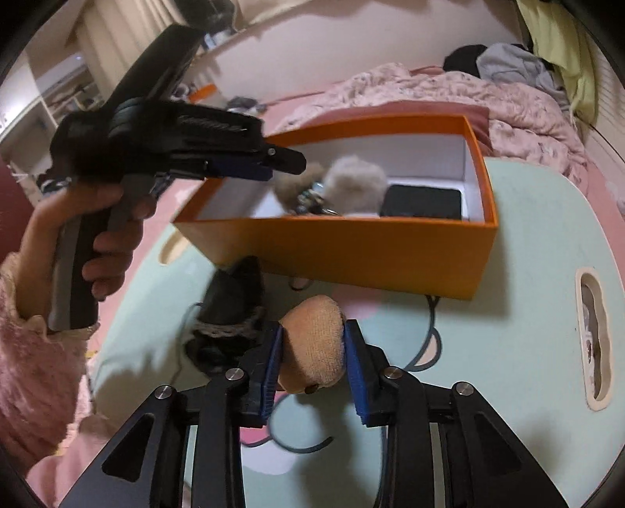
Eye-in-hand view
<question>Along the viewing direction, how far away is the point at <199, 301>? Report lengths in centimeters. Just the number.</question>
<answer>21.1</answer>
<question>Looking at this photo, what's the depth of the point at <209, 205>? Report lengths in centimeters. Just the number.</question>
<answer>22.8</answer>
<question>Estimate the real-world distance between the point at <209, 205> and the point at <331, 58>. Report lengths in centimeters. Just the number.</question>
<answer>123.0</answer>
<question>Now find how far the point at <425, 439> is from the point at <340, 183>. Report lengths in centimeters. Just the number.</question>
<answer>18.6</answer>
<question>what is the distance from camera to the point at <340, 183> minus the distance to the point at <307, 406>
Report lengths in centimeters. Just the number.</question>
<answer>6.8</answer>
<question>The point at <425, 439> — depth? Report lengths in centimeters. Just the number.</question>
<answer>4.6</answer>
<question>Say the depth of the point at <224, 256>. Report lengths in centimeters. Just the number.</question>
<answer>20.4</answer>
